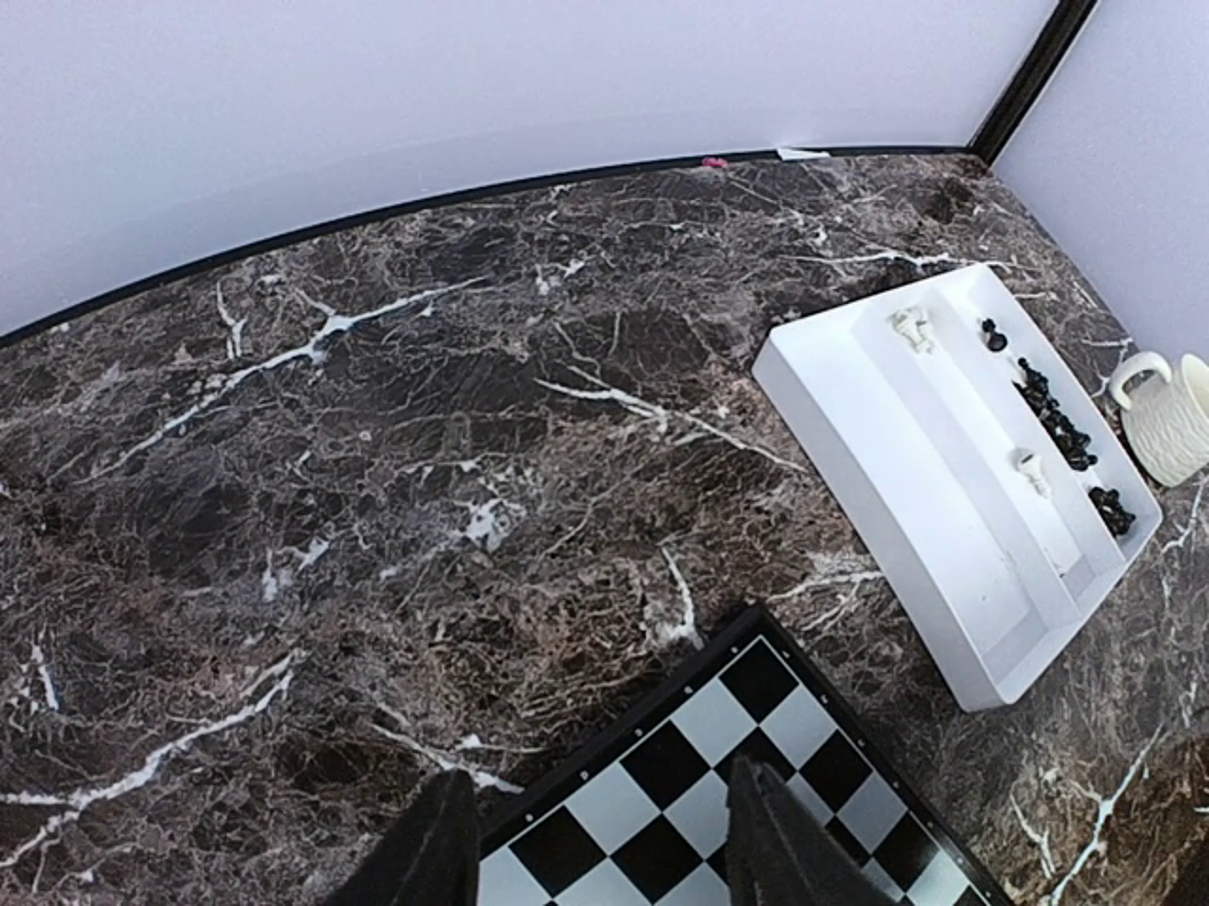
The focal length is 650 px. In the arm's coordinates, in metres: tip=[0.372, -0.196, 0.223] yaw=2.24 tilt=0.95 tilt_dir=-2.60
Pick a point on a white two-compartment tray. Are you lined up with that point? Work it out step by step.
White two-compartment tray: pixel (996, 570)
Going straight down, the gripper lands at: (524, 797)
Error right in the picture ≈ 0.302 m
Error up in the picture ≈ 0.116 m
Picture right, in the arm's axes = (cos(yaw), sin(yaw)) = (cos(2.24), sin(2.24)) = (-0.620, 0.784)
Picture up, in the arm's axes = (-sin(yaw), cos(yaw)) = (-0.784, -0.620)
Move = error right × picture right + error up × picture up = 0.302 × (-0.620, 0.784) + 0.116 × (-0.784, -0.620) = (-0.278, 0.165) m
New position = tip + move = (0.372, -0.196) + (-0.278, 0.165) = (0.094, -0.031) m
Length of the move = √((-0.278)² + 0.165²) = 0.323 m
Lined up (within 0.02 m)? 0.323 ≥ 0.02, so no
